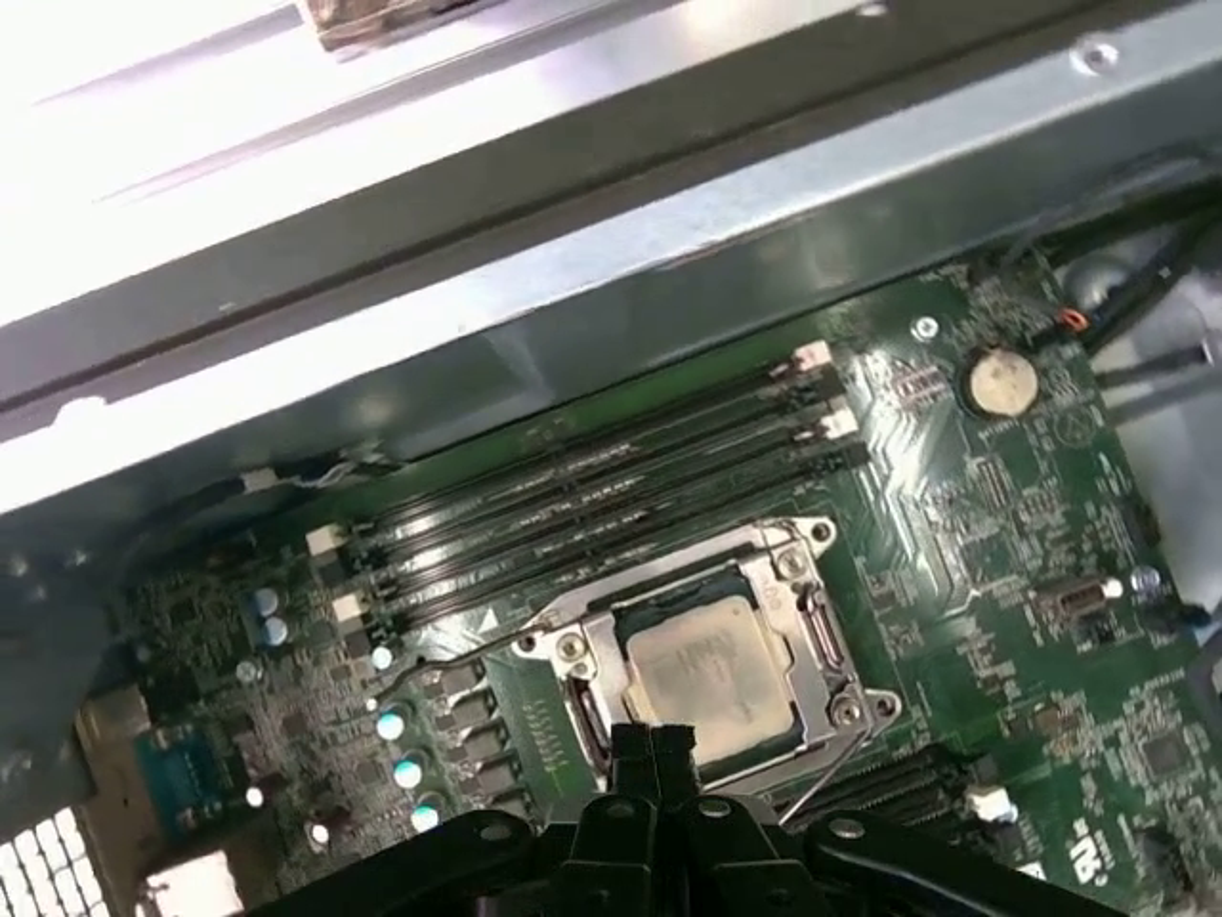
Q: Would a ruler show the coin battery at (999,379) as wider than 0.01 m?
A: yes
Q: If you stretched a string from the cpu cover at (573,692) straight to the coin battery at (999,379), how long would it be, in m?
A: Just about 0.156 m.
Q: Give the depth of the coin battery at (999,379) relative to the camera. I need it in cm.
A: Approximately 22.3 cm.
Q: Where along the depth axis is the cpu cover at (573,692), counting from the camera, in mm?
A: Roughly 224 mm from the viewpoint.
